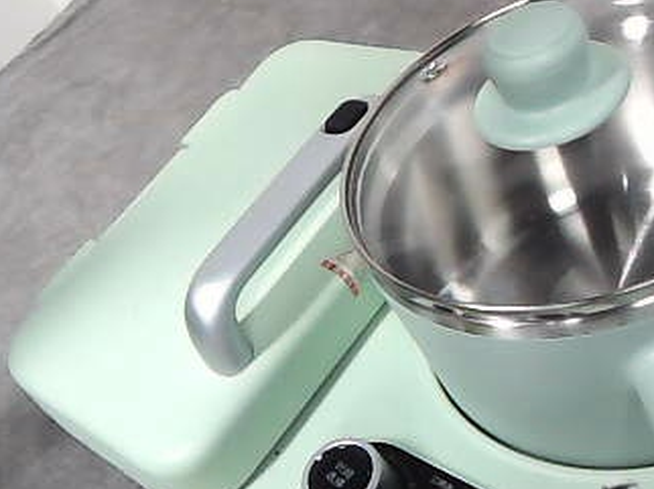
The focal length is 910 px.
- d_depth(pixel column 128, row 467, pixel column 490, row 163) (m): 0.065
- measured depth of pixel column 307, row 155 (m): 0.398
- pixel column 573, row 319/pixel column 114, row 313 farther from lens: pixel column 114, row 313
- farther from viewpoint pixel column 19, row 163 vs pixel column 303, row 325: pixel column 19, row 163
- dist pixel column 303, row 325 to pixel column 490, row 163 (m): 0.110
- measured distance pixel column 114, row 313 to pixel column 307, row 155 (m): 0.124
